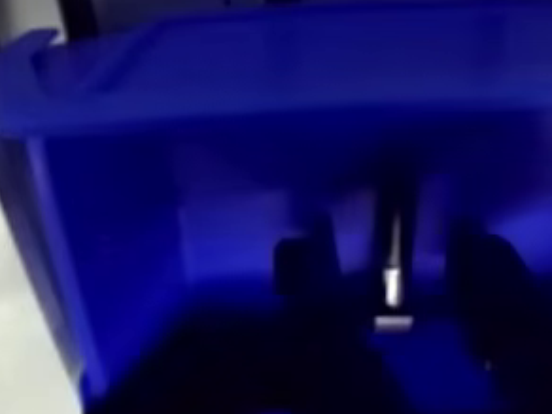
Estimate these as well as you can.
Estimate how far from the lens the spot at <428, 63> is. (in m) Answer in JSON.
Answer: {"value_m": 0.114}
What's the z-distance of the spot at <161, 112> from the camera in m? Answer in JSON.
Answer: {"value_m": 0.103}
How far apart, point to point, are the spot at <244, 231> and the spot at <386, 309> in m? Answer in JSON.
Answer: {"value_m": 0.043}
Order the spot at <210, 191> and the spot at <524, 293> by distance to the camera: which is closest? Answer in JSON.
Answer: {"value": "spot at <524, 293>"}
